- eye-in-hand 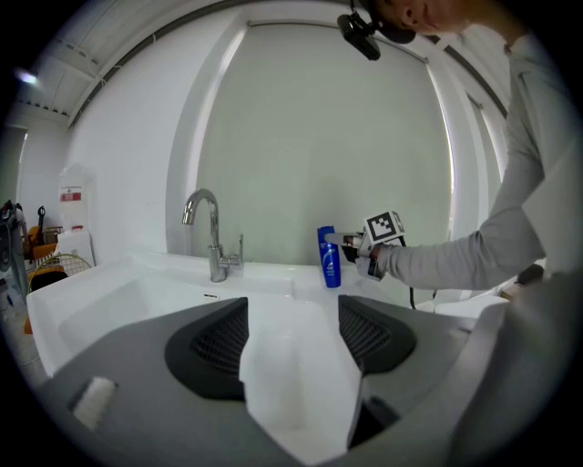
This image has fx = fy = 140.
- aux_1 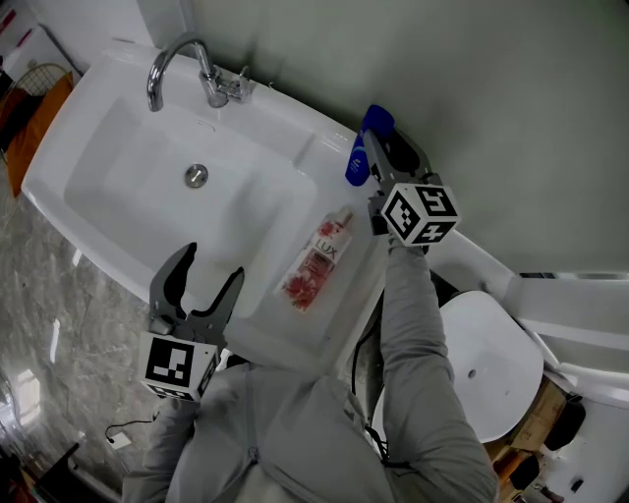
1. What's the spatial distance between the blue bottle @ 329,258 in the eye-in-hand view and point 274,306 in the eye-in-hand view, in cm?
19.4 cm
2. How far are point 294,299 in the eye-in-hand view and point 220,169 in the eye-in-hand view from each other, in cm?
58.4 cm
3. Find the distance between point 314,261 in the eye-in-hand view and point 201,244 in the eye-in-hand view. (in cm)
51.5 cm
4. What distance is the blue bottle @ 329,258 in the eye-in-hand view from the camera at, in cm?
36.1 cm
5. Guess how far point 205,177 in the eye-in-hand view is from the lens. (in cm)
52.9 cm
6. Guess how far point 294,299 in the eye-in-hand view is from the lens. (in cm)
34.2 cm
